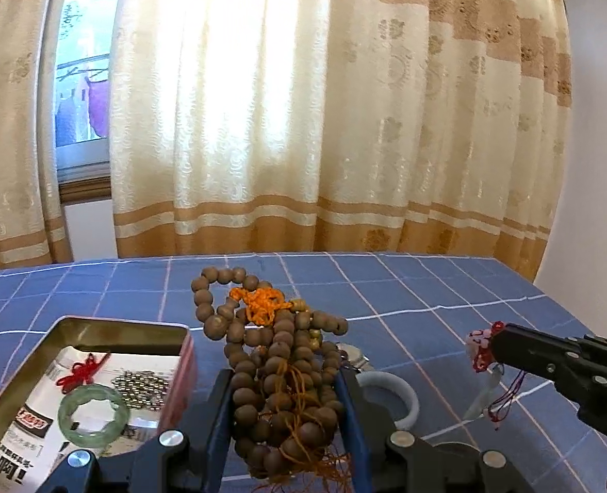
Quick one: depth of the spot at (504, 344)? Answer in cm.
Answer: About 13.8 centimeters
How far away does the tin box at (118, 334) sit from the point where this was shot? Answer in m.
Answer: About 0.260 meters
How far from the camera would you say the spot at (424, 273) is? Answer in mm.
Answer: About 543 millimeters
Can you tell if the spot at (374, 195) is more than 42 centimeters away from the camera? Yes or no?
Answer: Yes
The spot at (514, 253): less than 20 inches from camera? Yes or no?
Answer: No
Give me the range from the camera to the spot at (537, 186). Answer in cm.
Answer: About 114.4 centimeters
